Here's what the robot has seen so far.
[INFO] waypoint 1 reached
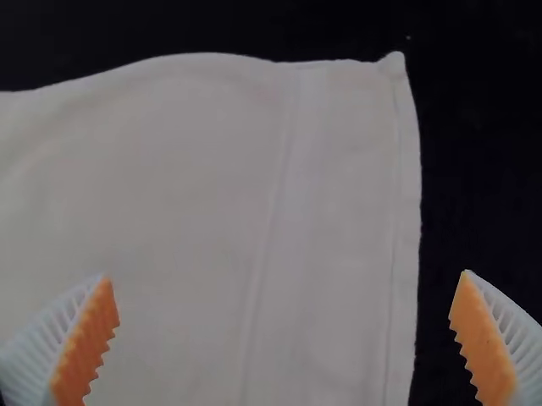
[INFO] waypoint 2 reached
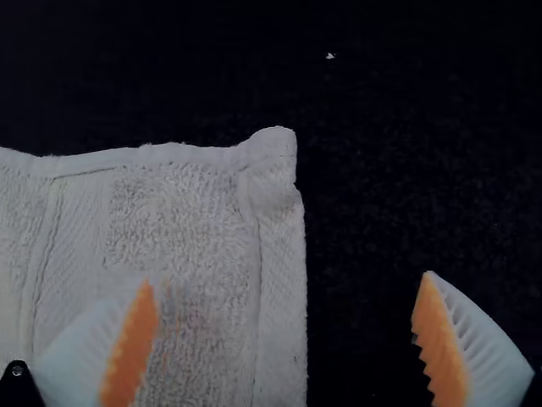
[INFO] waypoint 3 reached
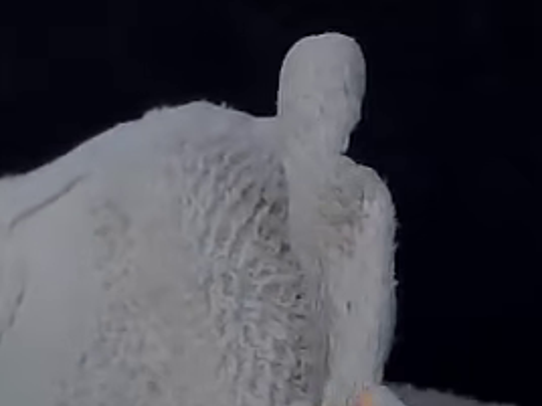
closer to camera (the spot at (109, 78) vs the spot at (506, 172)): The spot at (506, 172)
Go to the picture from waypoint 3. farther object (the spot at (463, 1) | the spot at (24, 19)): The spot at (24, 19)
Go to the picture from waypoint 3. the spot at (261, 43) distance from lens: 25.0 centimetres
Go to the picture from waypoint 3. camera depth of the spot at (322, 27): 24.4 centimetres
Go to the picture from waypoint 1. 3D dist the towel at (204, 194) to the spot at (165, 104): 9.2 centimetres
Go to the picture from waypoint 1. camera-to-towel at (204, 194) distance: 28.6 centimetres
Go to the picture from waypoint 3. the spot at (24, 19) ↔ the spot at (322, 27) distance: 8.9 centimetres
